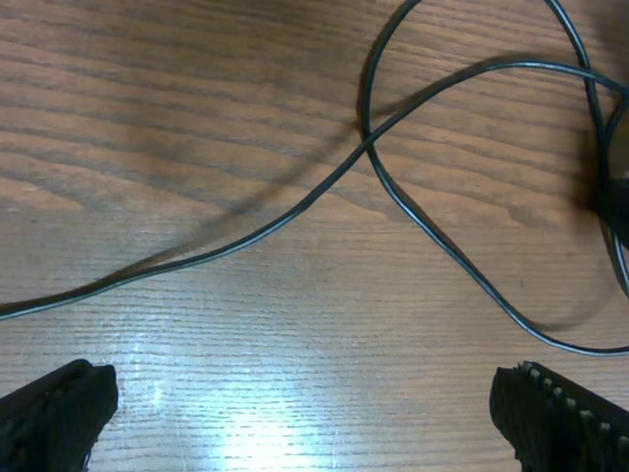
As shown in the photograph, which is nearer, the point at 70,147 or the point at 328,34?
the point at 70,147

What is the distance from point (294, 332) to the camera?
0.239m

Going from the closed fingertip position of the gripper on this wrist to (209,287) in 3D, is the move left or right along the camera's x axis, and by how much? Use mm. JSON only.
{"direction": "left", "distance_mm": 53}

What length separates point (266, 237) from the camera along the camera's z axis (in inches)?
9.03

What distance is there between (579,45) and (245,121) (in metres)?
0.209

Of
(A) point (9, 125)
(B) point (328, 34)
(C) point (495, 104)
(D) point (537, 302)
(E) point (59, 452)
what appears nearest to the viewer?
(E) point (59, 452)

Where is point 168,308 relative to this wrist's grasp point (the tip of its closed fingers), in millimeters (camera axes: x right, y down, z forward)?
(-74, 4, 126)

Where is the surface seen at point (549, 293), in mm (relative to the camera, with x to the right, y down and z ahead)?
(152, 37, 277)

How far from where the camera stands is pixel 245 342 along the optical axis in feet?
0.764

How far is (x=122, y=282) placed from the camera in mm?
212

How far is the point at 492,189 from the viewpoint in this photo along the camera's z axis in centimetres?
25.9

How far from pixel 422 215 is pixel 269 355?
11.9 centimetres

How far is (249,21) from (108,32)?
0.068 metres

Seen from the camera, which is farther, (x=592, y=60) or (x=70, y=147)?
(x=592, y=60)

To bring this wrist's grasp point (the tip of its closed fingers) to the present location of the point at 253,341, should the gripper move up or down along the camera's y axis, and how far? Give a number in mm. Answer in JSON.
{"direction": "down", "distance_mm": 24}

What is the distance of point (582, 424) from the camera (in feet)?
0.235

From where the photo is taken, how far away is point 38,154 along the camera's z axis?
19.8cm

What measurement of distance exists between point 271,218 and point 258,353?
7.5 cm

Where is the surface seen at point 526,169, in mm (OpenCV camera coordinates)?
(130, -41, 263)

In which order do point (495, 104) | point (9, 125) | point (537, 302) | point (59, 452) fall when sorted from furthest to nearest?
point (537, 302) > point (495, 104) > point (9, 125) > point (59, 452)

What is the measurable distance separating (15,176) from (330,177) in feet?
0.508

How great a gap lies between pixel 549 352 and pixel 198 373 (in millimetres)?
225

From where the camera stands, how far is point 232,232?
8.83 inches

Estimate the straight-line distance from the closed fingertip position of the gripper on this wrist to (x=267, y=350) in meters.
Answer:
0.146

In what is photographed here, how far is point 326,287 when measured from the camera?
0.240 meters

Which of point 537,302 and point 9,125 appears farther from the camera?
point 537,302

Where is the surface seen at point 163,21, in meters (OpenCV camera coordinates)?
(-0.074, -0.105, 0.205)
